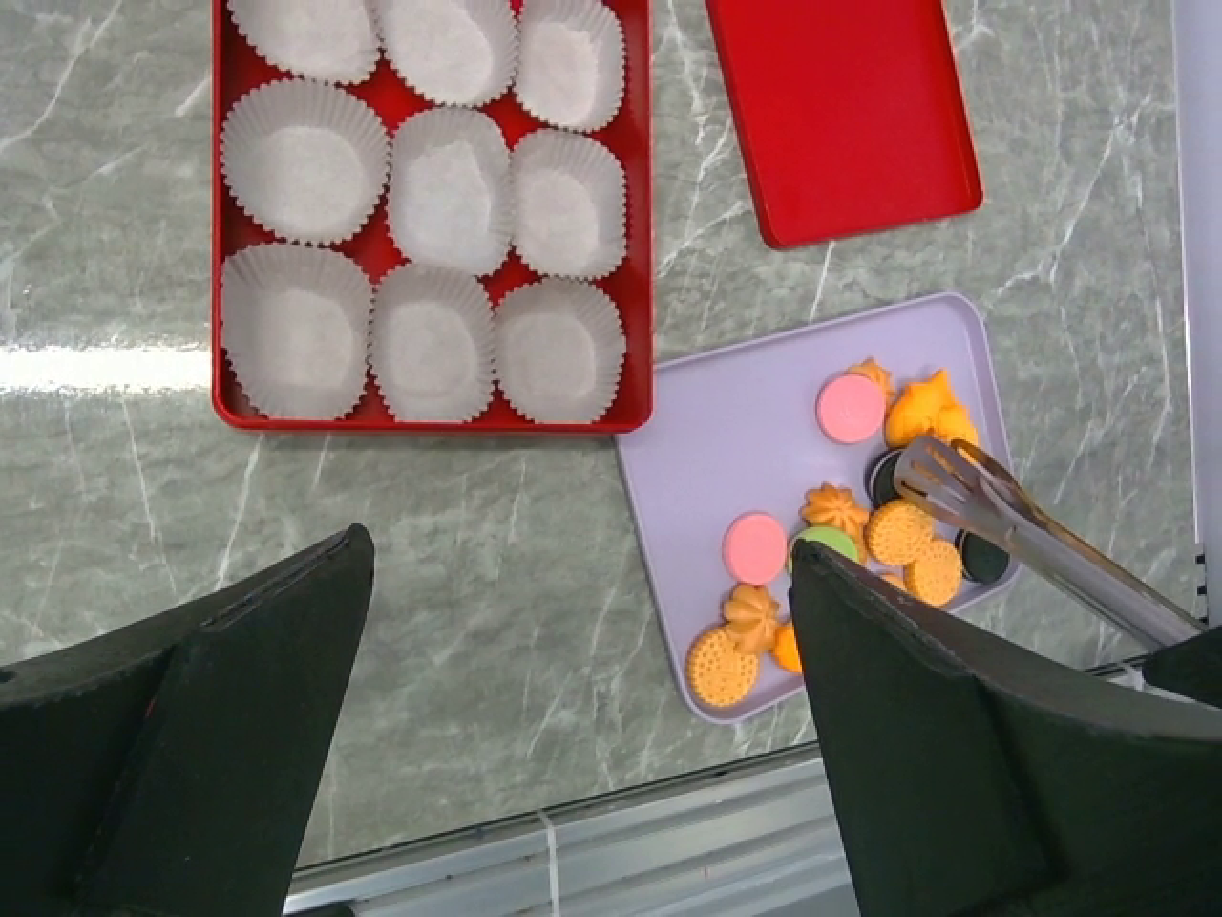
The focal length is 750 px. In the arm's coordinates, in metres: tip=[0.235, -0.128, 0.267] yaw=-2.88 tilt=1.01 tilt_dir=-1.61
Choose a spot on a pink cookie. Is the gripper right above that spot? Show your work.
Pink cookie: pixel (753, 549)
Going straight down, the gripper lands at: (383, 522)
Error right in the picture ≈ 0.220 m
Error up in the picture ≈ -0.014 m
Picture right, in the arm's axes = (cos(yaw), sin(yaw)) = (cos(-2.88), sin(-2.88)) = (-0.966, -0.259)
Picture up, in the arm's axes = (-sin(yaw), cos(yaw)) = (0.259, -0.966)
Move = error right × picture right + error up × picture up = 0.220 × (-0.966, -0.259) + (-0.014) × (0.259, -0.966) = (-0.216, -0.043) m
Target = tip + move = (0.235, -0.128) + (-0.216, -0.043) = (0.019, -0.171) m
Length of the move = √((-0.216)² + (-0.043)²) = 0.220 m
Lined up (within 0.02 m)? 0.220 ≥ 0.02, so no
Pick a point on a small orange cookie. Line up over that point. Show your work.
Small orange cookie: pixel (722, 673)
Going straight down, the gripper lands at: (383, 522)
Error right in the picture ≈ 0.196 m
Error up in the picture ≈ -0.088 m
Picture right, in the arm's axes = (cos(yaw), sin(yaw)) = (cos(-2.88), sin(-2.88)) = (-0.966, -0.259)
Picture up, in the arm's axes = (-sin(yaw), cos(yaw)) = (0.259, -0.966)
Move = error right × picture right + error up × picture up = 0.196 × (-0.966, -0.259) + (-0.088) × (0.259, -0.966) = (-0.212, 0.034) m
Target = tip + move = (0.235, -0.128) + (-0.212, 0.034) = (0.023, -0.094) m
Length of the move = √((-0.212)² + 0.034²) = 0.215 m
Lined up before the move (within 0.02 m)? 0.215 ≥ 0.02, so no
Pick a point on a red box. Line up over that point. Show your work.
Red box: pixel (239, 67)
Going straight down, the gripper lands at: (383, 522)
Error right in the picture ≈ -0.077 m
Error up in the picture ≈ 0.213 m
Picture right, in the arm's axes = (cos(yaw), sin(yaw)) = (cos(-2.88), sin(-2.88)) = (-0.966, -0.259)
Picture up, in the arm's axes = (-sin(yaw), cos(yaw)) = (0.259, -0.966)
Move = error right × picture right + error up × picture up = -0.077 × (-0.966, -0.259) + 0.213 × (0.259, -0.966) = (0.130, -0.186) m
Target = tip + move = (0.235, -0.128) + (0.130, -0.186) = (0.365, -0.314) m
Length of the move = √(0.130² + (-0.186)²) = 0.227 m
Lined up before the move (within 0.02 m)? 0.227 ≥ 0.02, so no
